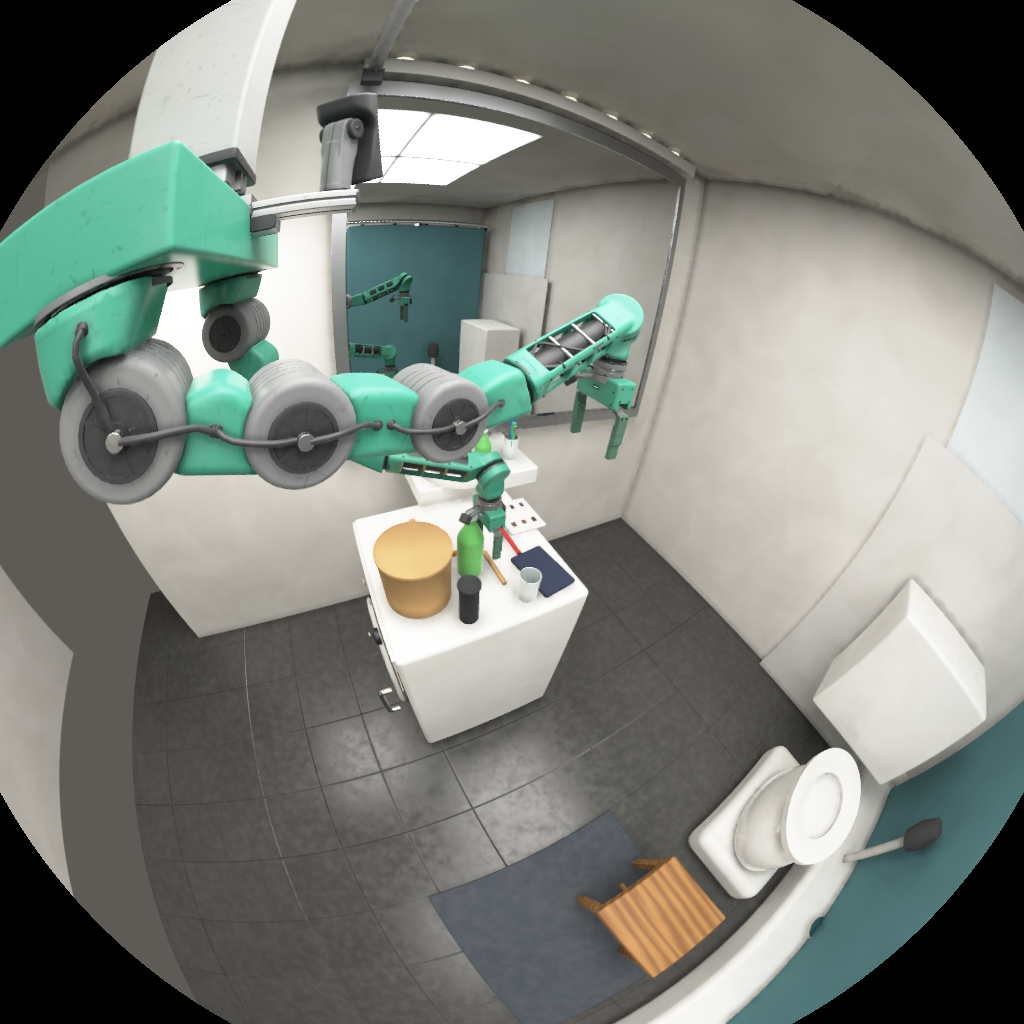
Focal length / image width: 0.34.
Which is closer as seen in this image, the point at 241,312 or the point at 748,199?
the point at 241,312

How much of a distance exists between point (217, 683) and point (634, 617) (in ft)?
8.015

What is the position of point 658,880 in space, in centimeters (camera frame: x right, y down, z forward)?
(48.9, 122.9, 62.9)

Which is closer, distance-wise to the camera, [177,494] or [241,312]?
[241,312]

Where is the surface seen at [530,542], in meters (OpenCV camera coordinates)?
(0.062, 0.102, 1.170)

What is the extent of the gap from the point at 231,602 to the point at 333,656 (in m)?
0.656

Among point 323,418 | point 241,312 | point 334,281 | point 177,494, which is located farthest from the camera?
point 177,494

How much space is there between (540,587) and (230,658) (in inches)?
70.44

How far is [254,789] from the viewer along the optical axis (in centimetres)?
91.5

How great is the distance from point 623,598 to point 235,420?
2180 millimetres

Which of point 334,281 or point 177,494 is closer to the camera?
point 334,281

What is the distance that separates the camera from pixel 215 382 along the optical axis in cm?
19.2

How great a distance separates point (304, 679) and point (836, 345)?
3.058 meters

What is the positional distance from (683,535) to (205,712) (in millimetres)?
3086

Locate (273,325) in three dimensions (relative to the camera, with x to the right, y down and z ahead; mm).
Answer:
(-833, -651, 910)

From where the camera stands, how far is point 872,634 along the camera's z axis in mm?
894

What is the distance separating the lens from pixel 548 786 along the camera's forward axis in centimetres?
119.4

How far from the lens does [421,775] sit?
117.9cm

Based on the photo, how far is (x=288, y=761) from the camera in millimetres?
1080

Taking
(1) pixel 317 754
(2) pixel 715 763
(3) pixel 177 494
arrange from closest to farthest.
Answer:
(3) pixel 177 494
(1) pixel 317 754
(2) pixel 715 763

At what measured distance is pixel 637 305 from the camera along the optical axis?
0.496 metres

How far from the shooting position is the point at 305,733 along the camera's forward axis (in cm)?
121.1

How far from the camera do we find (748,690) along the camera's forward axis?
1.560 m
